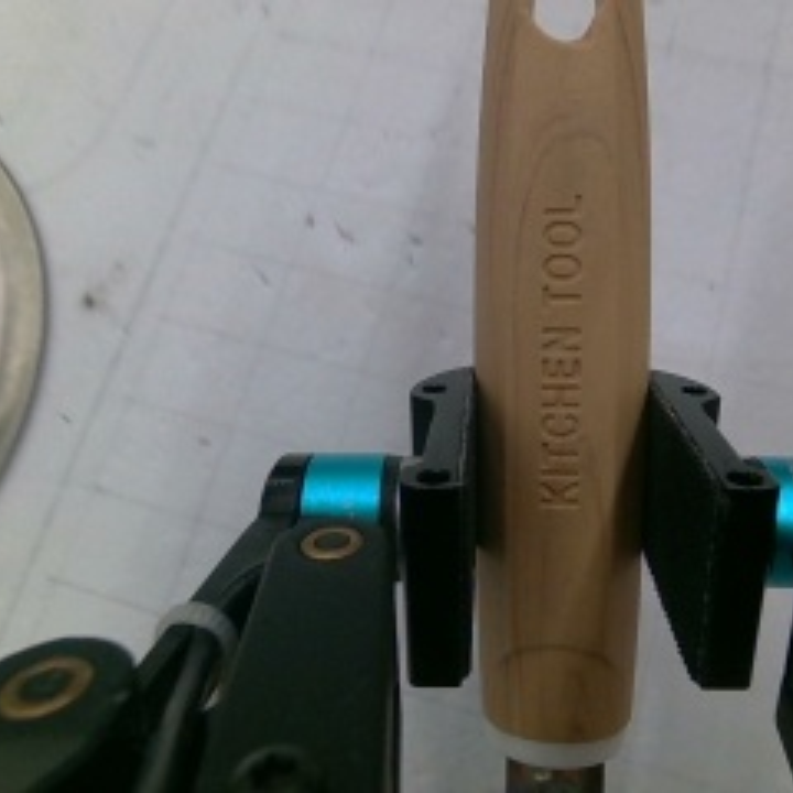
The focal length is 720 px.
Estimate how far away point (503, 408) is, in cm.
8.3
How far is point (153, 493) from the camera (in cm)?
15.0
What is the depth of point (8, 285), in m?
0.16
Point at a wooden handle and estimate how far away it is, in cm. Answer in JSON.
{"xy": [563, 130], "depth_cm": 8.4}
